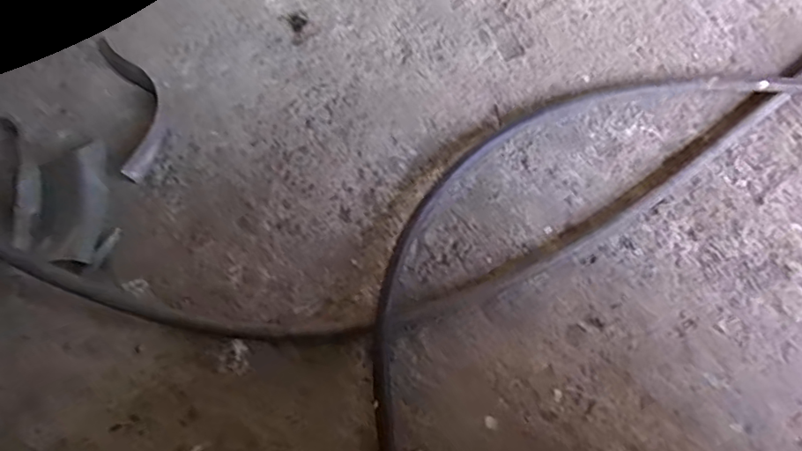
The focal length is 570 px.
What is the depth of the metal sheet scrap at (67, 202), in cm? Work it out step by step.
Endpoints: (91, 141), (91, 264)
Actual span: about 13.2 cm
Span in pixels = 264 - 141 = 123 px
Distance = focal length * actual span / span in pixels = 570 * 13.2 / 123 = 61.2 cm
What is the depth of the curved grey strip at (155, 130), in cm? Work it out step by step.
Endpoints: (104, 36), (130, 180)
Actual span: about 17.4 cm
Span in pixels = sqrt((130 - 104)^2 + (180 - 36)^2) = 146 px
Distance = focal length * actual span / span in pixels = 570 * 17.4 / 146 = 67.9 cm
